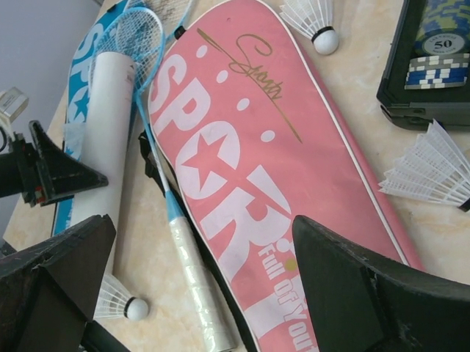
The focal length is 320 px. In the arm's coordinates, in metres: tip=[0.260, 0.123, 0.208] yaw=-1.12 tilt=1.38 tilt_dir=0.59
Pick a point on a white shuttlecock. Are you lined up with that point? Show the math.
White shuttlecock: pixel (432, 176)
Where the gripper would land if lowered straight down: (319, 275)
Gap right in the picture ~ 0.102 m
Gap up in the picture ~ 0.059 m
Picture right, in the arm's axes = (cos(yaw), sin(yaw)) = (cos(-1.12), sin(-1.12)) = (0.436, -0.900)
Picture up, in the arm's axes = (-sin(yaw), cos(yaw)) = (0.900, 0.436)
Move = gap right * picture right + gap up * picture up = 0.102 * (0.436, -0.900) + 0.059 * (0.900, 0.436) = (0.098, -0.066) m
Target = tip + move = (0.260, 0.123) + (0.098, -0.066) = (0.358, 0.057) m
Length of the move = sqrt(0.098**2 + (-0.066)**2) = 0.118 m
Lined up (within 0.02 m)? 0.118 >= 0.02, so no
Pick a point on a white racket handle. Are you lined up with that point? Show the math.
White racket handle: pixel (217, 335)
Where the gripper would land if lowered straight down: (319, 275)
Gap right in the picture ~ -0.112 m
Gap up in the picture ~ -0.046 m
Picture right, in the arm's axes = (cos(yaw), sin(yaw)) = (cos(-1.12), sin(-1.12)) = (0.436, -0.900)
Picture up, in the arm's axes = (-sin(yaw), cos(yaw)) = (0.900, 0.436)
Move = gap right * picture right + gap up * picture up = -0.112 * (0.436, -0.900) + (-0.046) * (0.900, 0.436) = (-0.090, 0.081) m
Target = tip + move = (0.260, 0.123) + (-0.090, 0.081) = (0.170, 0.204) m
Length of the move = sqrt((-0.090)**2 + 0.081**2) = 0.121 m
Lined up (within 0.02 m)? 0.121 >= 0.02, so no
